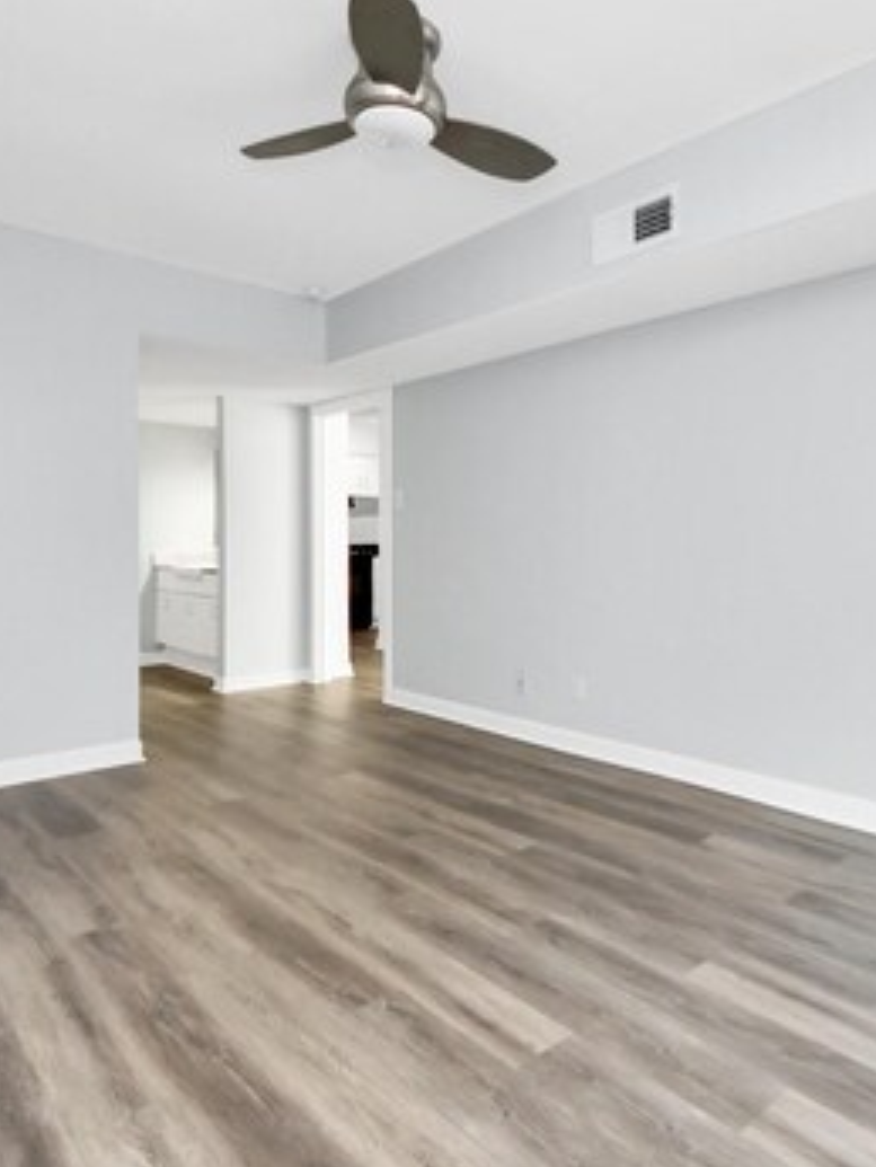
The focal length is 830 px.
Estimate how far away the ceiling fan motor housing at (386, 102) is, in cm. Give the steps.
Edge pixels: (425, 21), (425, 147)
Actual span: about 35.2 cm
Span in the image = 147 - 21 = 126 px
Depth = focal length * actual span / span in the image = 830 * 35.2 / 126 = 231.9 cm
